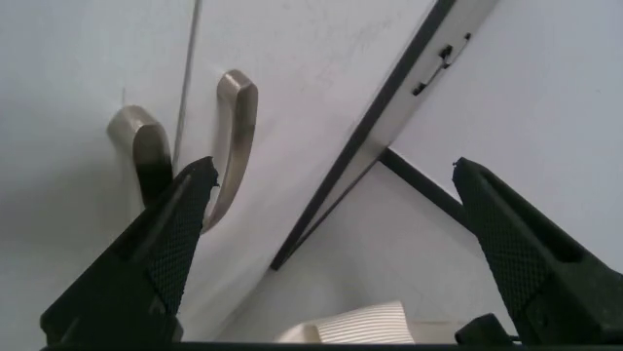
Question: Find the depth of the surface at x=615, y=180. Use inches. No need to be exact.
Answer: 33 in

